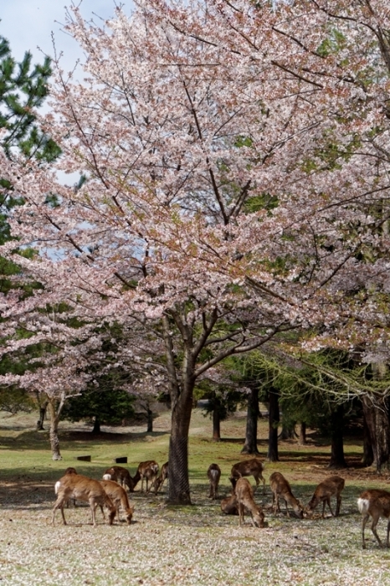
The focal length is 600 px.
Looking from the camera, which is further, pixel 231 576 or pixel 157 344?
pixel 157 344

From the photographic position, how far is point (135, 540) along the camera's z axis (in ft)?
30.7

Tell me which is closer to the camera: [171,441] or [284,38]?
[284,38]

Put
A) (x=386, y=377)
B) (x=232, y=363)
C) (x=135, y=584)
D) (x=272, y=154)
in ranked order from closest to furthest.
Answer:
1. (x=135, y=584)
2. (x=272, y=154)
3. (x=386, y=377)
4. (x=232, y=363)

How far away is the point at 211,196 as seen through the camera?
45.7ft

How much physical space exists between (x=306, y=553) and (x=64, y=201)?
8089mm

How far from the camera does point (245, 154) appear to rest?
37.2 feet

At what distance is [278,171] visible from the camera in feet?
35.0

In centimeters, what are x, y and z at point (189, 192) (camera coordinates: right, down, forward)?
(-12, -225, 1360)

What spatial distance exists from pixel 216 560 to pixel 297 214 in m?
5.40

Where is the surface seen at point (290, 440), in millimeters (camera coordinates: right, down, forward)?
(6643, 10241, 41844)

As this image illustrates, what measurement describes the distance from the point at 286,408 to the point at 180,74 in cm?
2097

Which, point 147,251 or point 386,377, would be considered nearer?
point 147,251

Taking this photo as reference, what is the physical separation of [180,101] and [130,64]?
4.73ft

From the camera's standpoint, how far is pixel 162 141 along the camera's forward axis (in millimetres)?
12328

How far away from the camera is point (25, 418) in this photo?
52094mm

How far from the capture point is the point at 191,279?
10.1 m

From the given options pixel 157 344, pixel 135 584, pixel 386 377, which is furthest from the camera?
pixel 386 377

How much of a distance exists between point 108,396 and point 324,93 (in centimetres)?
3610

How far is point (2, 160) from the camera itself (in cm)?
1138

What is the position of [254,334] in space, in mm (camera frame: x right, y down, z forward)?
(1359, 954, 13898)

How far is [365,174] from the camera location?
9.82 metres

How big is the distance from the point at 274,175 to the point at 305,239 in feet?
4.96
